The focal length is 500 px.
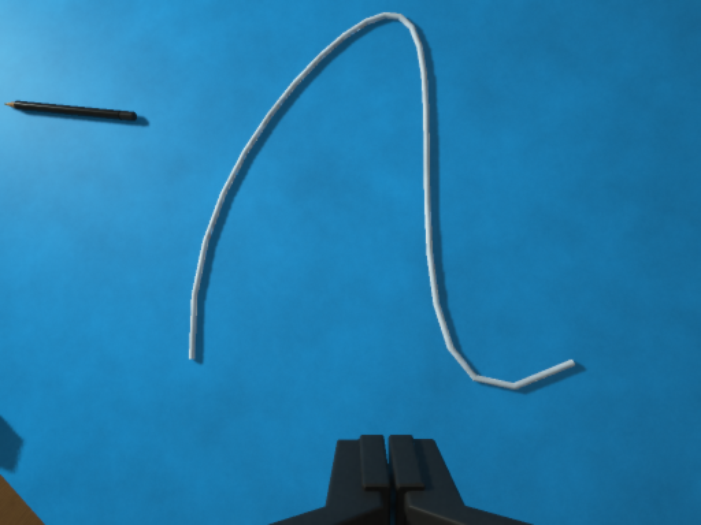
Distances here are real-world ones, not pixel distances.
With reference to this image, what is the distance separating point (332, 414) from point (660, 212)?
0.258 meters

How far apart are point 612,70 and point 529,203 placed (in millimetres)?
109

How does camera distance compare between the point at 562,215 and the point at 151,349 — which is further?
the point at 151,349

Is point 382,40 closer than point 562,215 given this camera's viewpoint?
No

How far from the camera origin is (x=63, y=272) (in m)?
0.388

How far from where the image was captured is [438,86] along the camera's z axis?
0.360 meters

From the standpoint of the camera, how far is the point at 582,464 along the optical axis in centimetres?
31.6

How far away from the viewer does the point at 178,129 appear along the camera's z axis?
0.388 metres

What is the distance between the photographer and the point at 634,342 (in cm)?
32.0

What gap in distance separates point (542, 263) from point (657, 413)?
0.382 ft

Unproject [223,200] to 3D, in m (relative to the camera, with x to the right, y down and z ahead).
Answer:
(-0.095, -0.047, 0.372)

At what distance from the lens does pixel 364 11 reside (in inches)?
14.80

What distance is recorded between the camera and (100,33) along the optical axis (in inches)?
16.11

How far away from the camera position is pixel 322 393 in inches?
13.64

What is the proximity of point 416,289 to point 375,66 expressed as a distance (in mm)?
169

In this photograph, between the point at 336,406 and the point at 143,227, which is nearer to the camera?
the point at 336,406

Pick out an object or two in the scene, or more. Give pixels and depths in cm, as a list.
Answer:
- pen (73,110): 39.6 cm

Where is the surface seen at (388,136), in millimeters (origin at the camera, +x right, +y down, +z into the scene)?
(27, -92, 361)
